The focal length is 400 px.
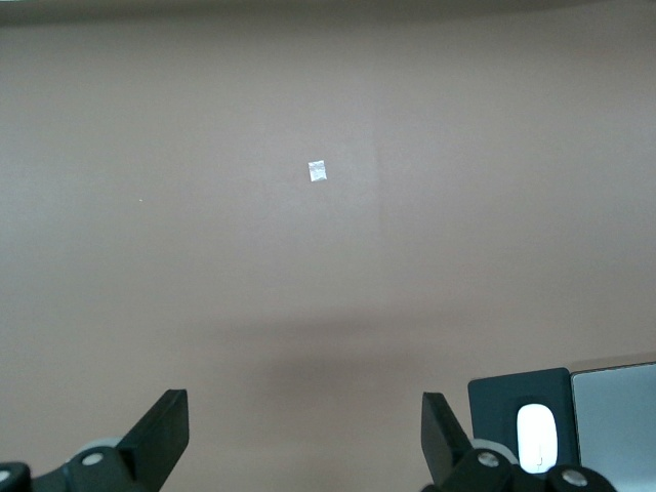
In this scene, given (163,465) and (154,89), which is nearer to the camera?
(163,465)

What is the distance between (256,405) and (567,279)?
1.734 feet

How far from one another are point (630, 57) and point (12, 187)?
0.97 meters

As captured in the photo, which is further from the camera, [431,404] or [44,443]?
[44,443]

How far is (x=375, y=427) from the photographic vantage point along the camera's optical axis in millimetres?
632

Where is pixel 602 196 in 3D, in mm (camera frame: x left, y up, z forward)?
(-419, 84, 609)

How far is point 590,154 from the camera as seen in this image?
606 millimetres

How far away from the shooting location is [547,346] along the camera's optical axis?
0.62m

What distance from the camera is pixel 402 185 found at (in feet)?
2.01

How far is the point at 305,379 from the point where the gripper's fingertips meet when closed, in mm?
487

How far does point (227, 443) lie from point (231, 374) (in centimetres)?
11.3

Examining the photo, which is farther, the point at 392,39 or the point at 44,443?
the point at 44,443

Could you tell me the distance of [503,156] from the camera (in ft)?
1.99

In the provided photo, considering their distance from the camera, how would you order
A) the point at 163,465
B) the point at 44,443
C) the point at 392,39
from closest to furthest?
the point at 163,465
the point at 392,39
the point at 44,443

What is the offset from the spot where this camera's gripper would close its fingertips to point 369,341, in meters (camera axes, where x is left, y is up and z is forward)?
(-0.070, -0.081, 0.460)

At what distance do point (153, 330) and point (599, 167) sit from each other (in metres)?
0.74

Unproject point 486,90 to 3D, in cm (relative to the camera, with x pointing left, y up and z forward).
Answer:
(-23.6, 24.3, 60.1)

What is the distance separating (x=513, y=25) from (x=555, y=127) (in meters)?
0.17

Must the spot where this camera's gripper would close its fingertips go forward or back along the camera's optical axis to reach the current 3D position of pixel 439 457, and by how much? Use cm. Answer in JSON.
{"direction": "back", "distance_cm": 3.9}

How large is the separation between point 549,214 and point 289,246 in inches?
16.00

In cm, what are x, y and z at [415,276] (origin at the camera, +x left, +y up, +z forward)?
(-13.1, -4.0, 61.9)

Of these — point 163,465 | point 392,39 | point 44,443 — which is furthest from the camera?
point 44,443

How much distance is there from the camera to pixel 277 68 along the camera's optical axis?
1.972 ft

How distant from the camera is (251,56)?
1.969ft

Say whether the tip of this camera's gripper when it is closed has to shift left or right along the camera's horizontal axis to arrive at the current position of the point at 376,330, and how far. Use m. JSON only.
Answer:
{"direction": "right", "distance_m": 0.082}

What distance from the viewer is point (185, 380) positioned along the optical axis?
2.066ft

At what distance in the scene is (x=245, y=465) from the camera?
63.7 centimetres
